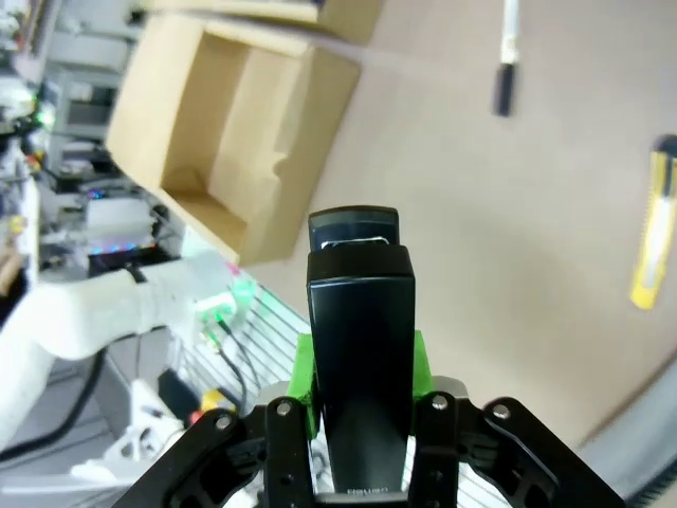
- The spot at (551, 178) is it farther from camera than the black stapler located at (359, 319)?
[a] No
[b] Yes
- b
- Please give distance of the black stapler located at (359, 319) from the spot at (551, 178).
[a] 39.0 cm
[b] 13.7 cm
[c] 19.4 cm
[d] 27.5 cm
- d
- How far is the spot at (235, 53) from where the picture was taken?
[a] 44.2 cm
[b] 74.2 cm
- a
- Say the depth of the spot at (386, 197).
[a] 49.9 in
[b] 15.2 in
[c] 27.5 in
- b
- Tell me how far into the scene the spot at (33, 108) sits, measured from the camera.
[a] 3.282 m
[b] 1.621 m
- b
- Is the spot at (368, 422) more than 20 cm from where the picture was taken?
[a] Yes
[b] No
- b
